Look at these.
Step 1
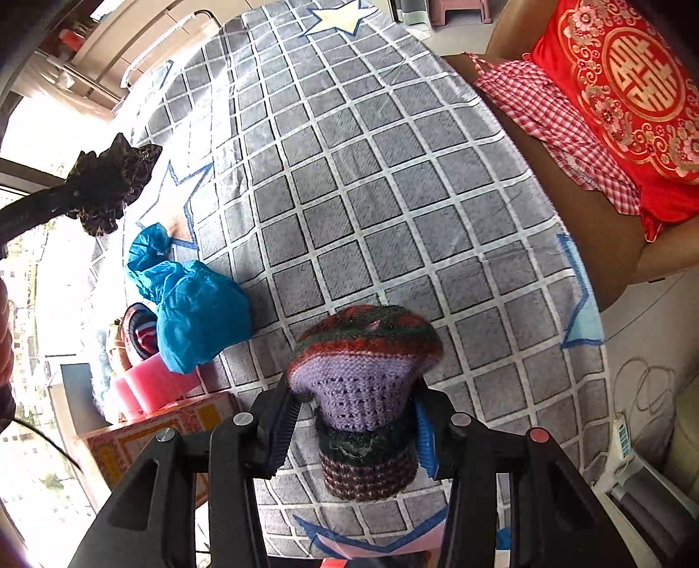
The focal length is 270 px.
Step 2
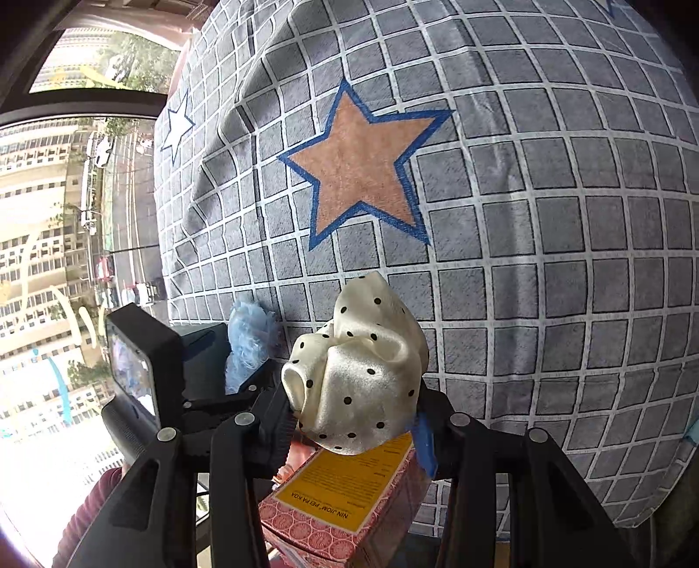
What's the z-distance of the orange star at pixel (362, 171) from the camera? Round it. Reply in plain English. Approximately 21 cm.
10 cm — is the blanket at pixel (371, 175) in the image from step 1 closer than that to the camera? No
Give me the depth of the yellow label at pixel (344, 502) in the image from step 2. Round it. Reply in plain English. The depth is 13 cm.
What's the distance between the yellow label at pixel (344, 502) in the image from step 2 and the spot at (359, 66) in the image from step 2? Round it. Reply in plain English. About 34 cm apart.
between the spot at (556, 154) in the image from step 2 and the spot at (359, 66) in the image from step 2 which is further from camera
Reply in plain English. The spot at (359, 66) in the image from step 2 is more distant.
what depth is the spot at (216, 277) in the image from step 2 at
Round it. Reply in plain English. That's 34 cm.
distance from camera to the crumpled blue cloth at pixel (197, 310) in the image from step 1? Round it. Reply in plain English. About 17 cm.
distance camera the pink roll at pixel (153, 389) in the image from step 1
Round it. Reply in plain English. About 19 cm from the camera.
